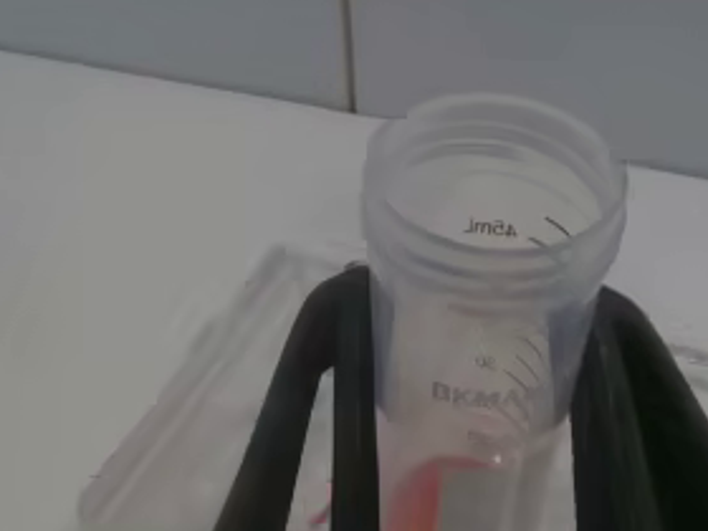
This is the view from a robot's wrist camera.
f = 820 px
which one is more distant the spot at pixel (385, 1) or the spot at pixel (238, 395)
Answer: The spot at pixel (385, 1)
How far away does the spot at pixel (198, 125) sit from the point where this was shot?
Answer: 38.6 centimetres
Determine whether the spot at pixel (340, 203) is positioned farther from the camera than the spot at pixel (350, 519). Yes or no?
Answer: Yes
Give the depth of the spot at pixel (64, 3) relative to the camera.
Answer: 41.7 centimetres
Find the depth of the spot at pixel (165, 64).
Answer: 41.4 centimetres
